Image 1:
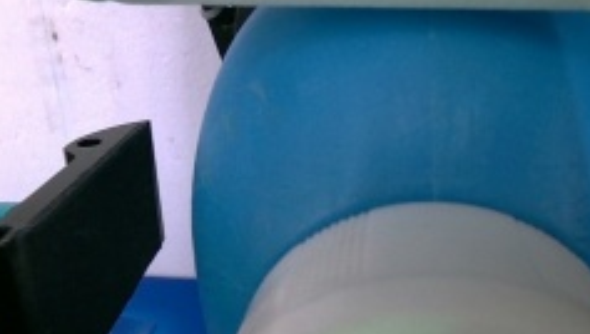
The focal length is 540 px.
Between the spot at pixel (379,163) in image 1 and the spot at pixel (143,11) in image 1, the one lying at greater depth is the spot at pixel (143,11) in image 1.
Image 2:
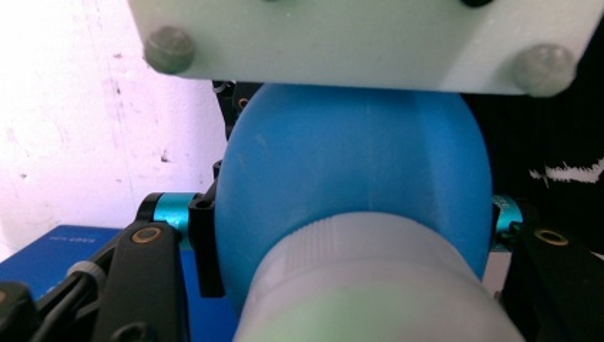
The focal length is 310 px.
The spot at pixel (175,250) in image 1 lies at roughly 35.1 cm from the camera.
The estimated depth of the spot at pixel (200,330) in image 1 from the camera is 30.9 cm.
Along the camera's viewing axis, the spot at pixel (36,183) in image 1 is 34.7 cm out.
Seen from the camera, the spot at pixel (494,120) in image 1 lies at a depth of 6.5 cm.
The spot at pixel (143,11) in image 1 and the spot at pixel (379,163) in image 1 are 26.4 cm apart.
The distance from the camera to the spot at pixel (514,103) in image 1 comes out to 6.6 cm.
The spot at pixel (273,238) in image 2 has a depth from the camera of 7.8 cm.
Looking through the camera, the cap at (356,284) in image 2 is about 5.4 cm away.
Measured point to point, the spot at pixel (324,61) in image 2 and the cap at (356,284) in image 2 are 4.2 cm apart.
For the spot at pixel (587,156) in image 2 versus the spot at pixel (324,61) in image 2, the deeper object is the spot at pixel (587,156) in image 2.
